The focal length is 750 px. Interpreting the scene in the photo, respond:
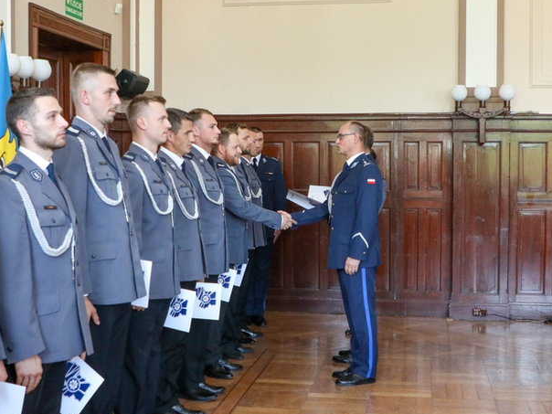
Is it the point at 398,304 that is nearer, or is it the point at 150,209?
the point at 150,209

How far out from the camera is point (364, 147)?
199 inches

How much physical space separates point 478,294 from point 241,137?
285 centimetres

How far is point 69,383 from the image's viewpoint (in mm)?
2851

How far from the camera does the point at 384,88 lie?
24.5ft

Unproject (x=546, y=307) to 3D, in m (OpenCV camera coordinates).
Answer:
(2.60, 0.96, 7.16)

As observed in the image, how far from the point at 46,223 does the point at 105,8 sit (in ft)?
15.9

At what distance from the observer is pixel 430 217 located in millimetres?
7380

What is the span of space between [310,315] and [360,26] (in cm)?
292

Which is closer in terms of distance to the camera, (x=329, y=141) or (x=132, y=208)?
(x=132, y=208)

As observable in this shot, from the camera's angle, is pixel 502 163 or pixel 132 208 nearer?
pixel 132 208

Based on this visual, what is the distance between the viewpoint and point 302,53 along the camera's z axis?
299 inches

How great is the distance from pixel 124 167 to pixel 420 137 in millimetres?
4429

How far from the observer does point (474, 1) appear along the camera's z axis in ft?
23.7

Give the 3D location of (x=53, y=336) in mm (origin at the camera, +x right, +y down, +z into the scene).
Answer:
(-755, 441, 2587)

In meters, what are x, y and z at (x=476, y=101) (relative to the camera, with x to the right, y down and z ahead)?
(1.93, -1.01, 7.20)

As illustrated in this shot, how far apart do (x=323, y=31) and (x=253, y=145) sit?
1.64 metres

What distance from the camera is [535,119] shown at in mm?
7147

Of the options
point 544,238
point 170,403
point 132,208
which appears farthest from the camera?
point 544,238

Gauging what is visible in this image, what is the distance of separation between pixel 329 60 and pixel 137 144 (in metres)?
4.27

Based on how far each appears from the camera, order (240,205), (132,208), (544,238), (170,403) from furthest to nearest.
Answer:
(544,238)
(240,205)
(170,403)
(132,208)

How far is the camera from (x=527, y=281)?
7209 millimetres

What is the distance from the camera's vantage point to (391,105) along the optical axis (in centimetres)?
746
